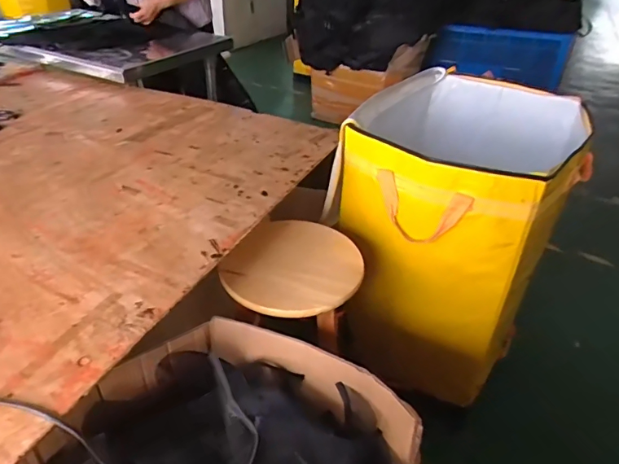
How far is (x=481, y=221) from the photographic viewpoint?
0.937 m

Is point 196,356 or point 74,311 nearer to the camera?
point 74,311

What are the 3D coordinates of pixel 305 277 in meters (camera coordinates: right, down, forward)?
(-0.008, 0.086, 0.878)

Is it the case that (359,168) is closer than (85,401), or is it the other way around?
(85,401)

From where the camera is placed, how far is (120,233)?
74.4 cm

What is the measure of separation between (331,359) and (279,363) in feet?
0.336

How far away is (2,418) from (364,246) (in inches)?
32.77

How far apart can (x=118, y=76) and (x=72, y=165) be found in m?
0.517

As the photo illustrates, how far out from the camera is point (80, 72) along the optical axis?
142.9cm

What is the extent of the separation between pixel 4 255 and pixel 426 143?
48.58 inches

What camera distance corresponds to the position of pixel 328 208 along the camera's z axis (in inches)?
46.59

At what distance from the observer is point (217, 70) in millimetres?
1741

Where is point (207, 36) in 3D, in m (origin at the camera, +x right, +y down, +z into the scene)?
(-0.391, -0.750, 1.771)

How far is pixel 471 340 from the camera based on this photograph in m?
1.151

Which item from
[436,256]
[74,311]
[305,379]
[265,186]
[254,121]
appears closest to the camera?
[74,311]

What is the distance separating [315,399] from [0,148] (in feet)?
2.682

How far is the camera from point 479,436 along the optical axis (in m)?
1.381

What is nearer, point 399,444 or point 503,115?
point 399,444

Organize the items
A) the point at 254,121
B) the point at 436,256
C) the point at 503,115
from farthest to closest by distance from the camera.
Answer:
the point at 503,115 → the point at 254,121 → the point at 436,256

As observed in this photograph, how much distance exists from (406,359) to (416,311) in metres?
0.178

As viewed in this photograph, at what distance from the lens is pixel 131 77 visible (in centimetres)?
134.2

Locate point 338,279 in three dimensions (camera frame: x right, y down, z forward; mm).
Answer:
(55, 90, 873)

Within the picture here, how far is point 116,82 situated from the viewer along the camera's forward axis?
1.361 m
